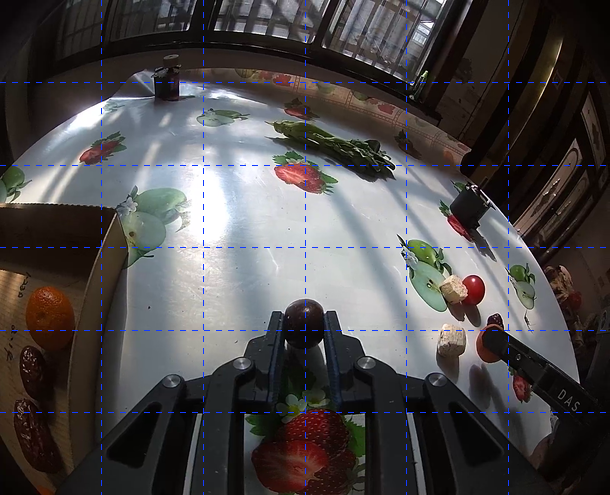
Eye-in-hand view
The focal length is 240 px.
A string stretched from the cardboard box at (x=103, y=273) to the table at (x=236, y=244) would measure 0.095 meters.
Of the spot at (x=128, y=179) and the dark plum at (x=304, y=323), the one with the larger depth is the spot at (x=128, y=179).
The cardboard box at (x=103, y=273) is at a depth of 0.091 meters.
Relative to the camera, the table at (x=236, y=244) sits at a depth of 0.163 meters.
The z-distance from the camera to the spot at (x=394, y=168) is 0.331 meters.
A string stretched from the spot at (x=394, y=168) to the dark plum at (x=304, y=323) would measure 0.311 meters.
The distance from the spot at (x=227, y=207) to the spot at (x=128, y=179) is 0.113 meters.
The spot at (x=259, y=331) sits 0.129 meters from the camera.
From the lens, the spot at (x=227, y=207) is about 0.184 meters away.
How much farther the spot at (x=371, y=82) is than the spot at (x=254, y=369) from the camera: 0.787 meters.
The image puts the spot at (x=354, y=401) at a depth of 0.065 meters.
